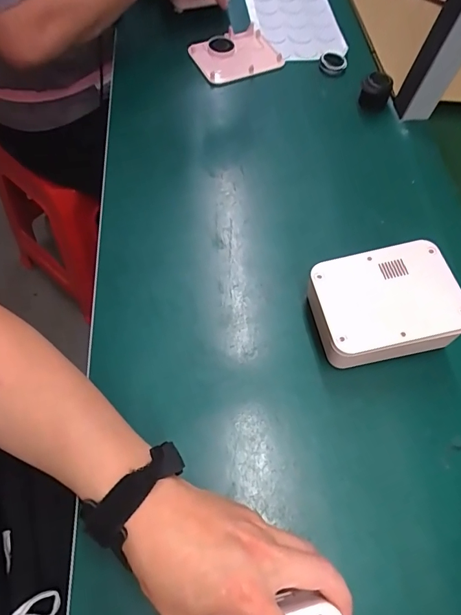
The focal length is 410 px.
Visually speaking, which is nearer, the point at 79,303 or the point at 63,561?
the point at 63,561

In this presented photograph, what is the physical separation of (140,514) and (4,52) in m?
0.597

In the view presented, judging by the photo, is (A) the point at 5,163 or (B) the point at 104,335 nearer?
(B) the point at 104,335

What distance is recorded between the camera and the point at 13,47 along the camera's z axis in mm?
515

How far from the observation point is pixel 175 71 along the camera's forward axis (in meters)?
0.566

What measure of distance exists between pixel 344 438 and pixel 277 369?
0.087 m

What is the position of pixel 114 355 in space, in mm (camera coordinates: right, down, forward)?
(-114, 47, 399)

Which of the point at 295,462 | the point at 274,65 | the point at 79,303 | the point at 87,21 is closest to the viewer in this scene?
the point at 295,462

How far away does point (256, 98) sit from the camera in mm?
590

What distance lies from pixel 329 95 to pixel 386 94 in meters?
0.077

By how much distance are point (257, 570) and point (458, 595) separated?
188 millimetres

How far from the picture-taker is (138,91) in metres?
0.524

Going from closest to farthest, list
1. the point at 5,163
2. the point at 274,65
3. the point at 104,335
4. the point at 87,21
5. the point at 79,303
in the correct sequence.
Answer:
1. the point at 104,335
2. the point at 87,21
3. the point at 274,65
4. the point at 5,163
5. the point at 79,303

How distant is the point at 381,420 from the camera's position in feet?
1.241

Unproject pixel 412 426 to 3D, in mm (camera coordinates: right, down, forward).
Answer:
(168, 111, 376)

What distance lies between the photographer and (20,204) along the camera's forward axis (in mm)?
1098

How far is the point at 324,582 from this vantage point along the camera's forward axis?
267 millimetres

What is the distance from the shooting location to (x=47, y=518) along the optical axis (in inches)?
15.20

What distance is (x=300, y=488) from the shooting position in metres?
0.349

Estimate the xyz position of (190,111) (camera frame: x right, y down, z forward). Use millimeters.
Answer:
(-56, -270, 558)

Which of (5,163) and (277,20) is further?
(5,163)

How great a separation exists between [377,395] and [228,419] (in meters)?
0.144

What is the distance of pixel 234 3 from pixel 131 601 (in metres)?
0.793
